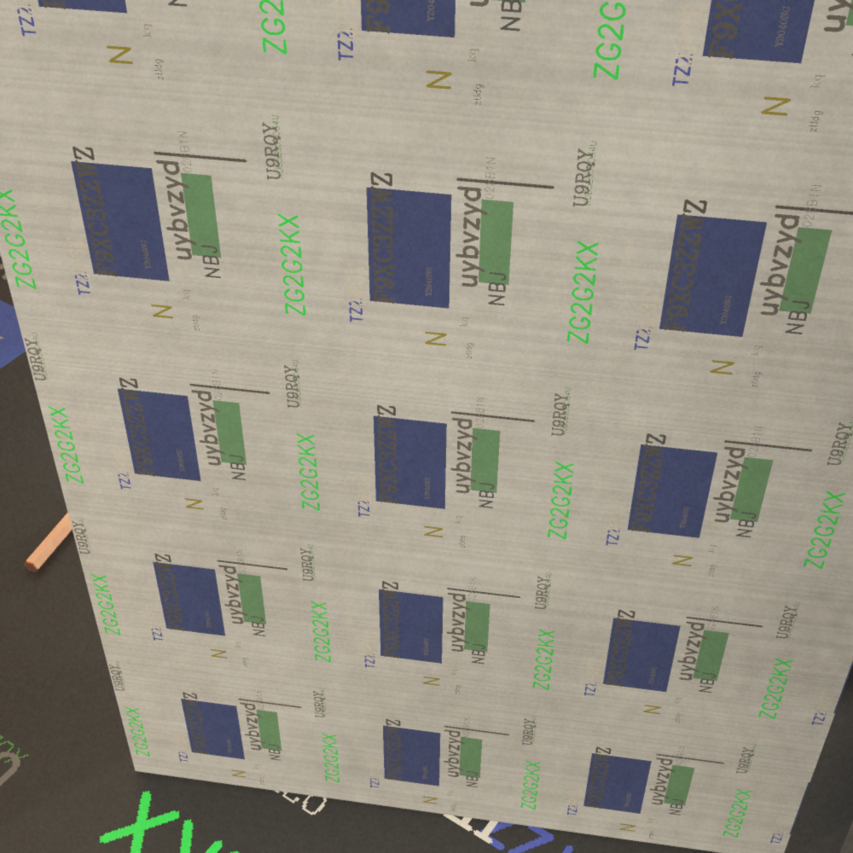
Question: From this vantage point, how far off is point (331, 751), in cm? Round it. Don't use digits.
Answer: Forty centimetres.

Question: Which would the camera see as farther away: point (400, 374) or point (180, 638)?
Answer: Point (180, 638).

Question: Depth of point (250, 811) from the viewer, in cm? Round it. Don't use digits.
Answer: Forty-one centimetres.

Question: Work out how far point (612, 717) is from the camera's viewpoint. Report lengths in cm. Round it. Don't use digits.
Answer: Thirty-six centimetres.

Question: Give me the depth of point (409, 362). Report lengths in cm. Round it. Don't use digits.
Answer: Twenty-nine centimetres.

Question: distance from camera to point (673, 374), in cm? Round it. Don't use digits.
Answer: Twenty-eight centimetres.

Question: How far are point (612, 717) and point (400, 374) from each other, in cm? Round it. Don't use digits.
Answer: Thirteen centimetres.

